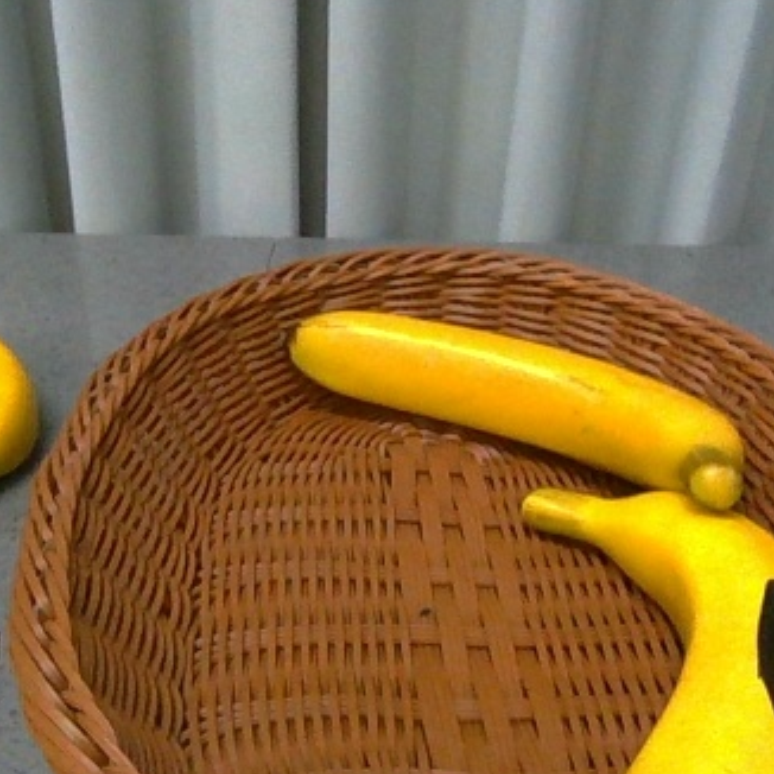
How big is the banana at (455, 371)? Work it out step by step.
Actual size ≈ 17.8 cm
Opposite edges: (299, 324), (742, 460)
Size in pixels = √((742 − 299)² + (460 − 324)²) = 463 px
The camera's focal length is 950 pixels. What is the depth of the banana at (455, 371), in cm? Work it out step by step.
Depth = focal length × actual size / size in pixels = 950 × 17.8 / 463 = 36.5 cm
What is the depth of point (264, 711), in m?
0.279
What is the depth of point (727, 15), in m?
0.566
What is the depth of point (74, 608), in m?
0.252
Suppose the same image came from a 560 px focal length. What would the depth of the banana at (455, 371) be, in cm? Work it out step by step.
Depth = focal length × actual size / size in pixels = 560 × 17.8 / 463 = 21.5 cm
